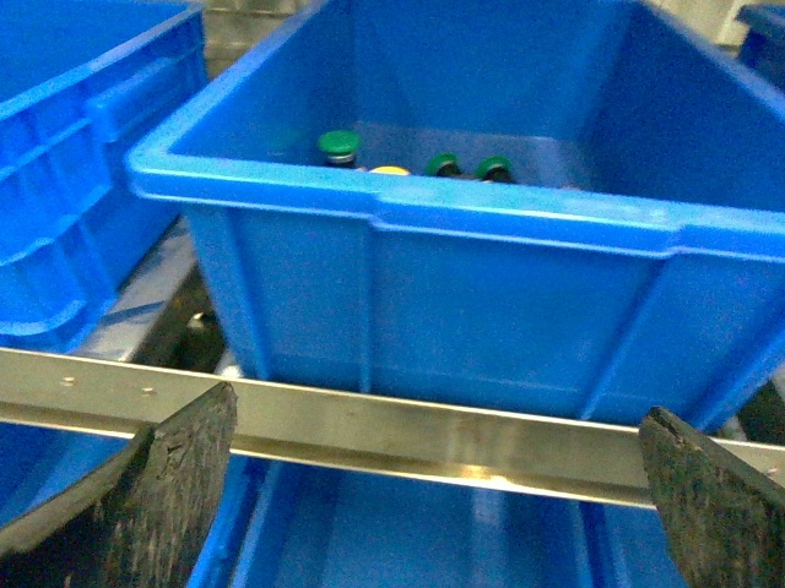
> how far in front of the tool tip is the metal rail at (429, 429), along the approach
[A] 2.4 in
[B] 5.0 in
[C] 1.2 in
[B] 5.0 in
